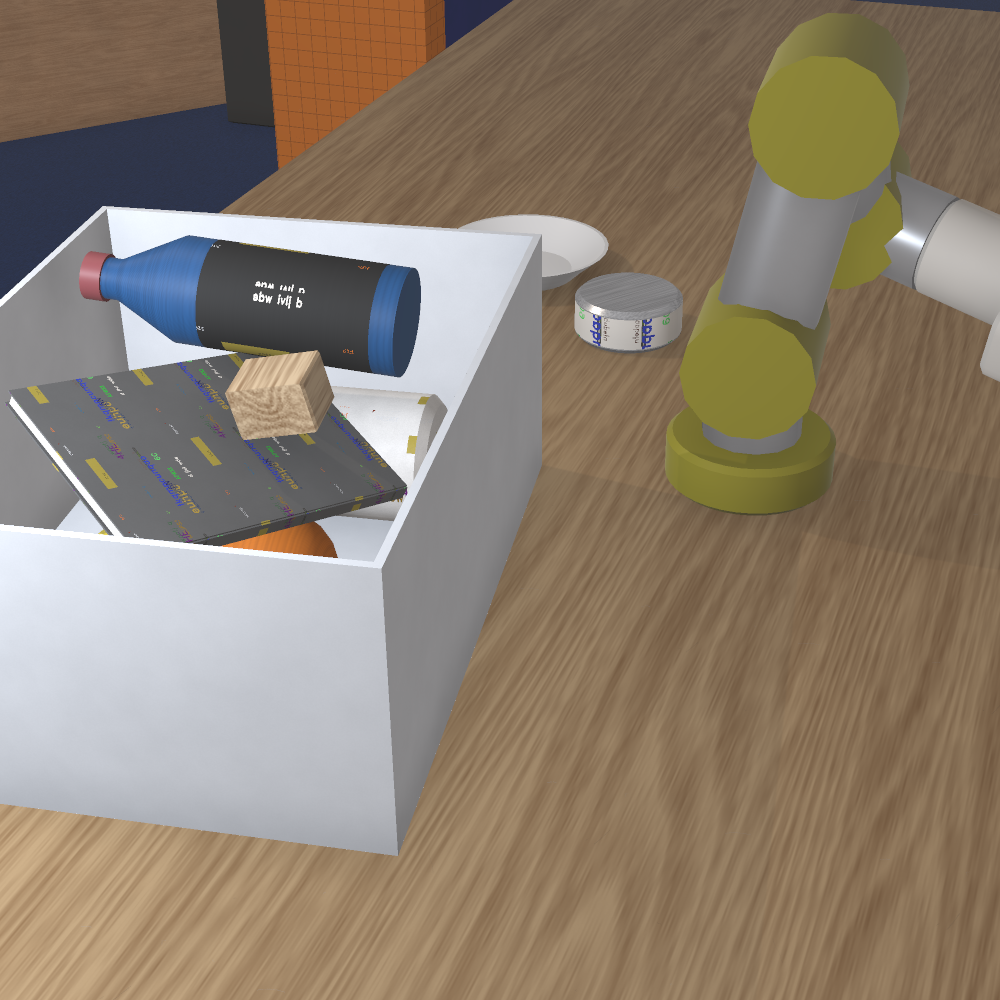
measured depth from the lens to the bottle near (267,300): 102.5 cm
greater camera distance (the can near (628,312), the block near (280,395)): the can
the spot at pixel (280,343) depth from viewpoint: 103.5 cm
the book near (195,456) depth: 96.6 cm
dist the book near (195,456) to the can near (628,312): 46.2 cm
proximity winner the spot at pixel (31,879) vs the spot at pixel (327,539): the spot at pixel (31,879)
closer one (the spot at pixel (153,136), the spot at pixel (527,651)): the spot at pixel (527,651)
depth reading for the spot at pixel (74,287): 111.3 cm
